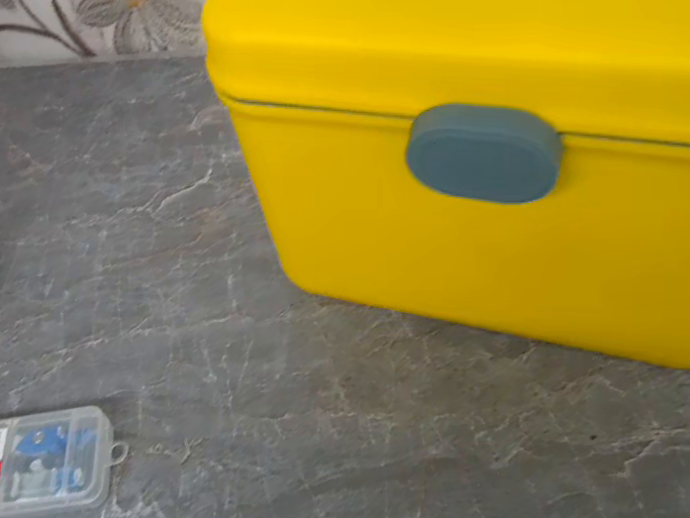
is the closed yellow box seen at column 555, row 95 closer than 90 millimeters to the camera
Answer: no
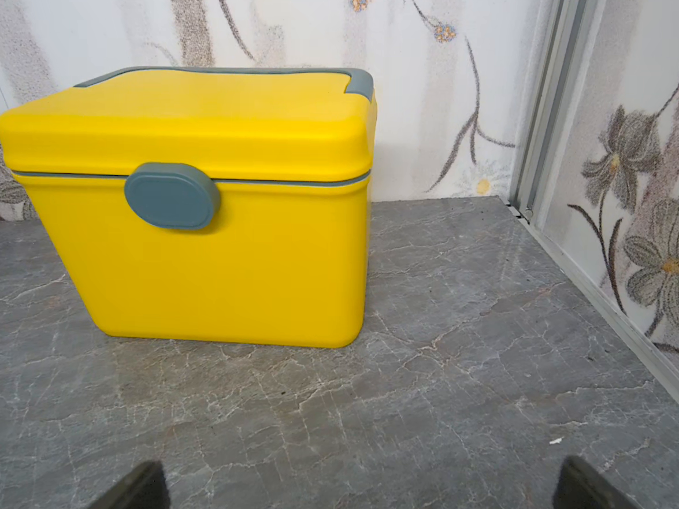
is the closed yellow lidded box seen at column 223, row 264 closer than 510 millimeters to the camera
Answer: yes
